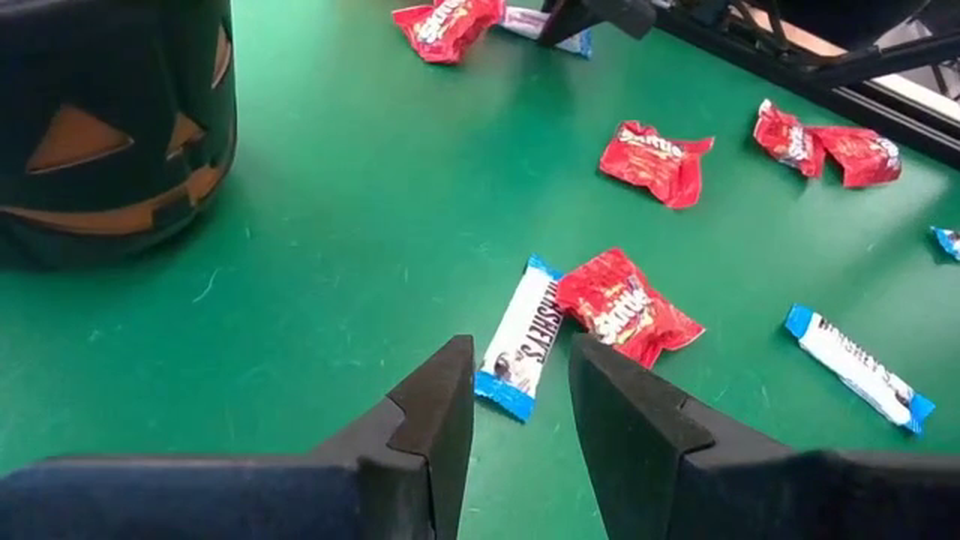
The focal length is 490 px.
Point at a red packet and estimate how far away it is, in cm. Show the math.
Pixel: (627, 315)
Opposite edges: (579, 267), (667, 350)
Size in the image = sqrt((667 - 579)**2 + (350 - 267)**2) = 121 px
True size ~ 6.7 cm
Distance from the camera = focal length * true size / size in the image = 490 * 6.7 / 121 = 27.1 cm
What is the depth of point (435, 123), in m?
0.34
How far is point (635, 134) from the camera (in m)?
0.37
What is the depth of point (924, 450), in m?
0.29
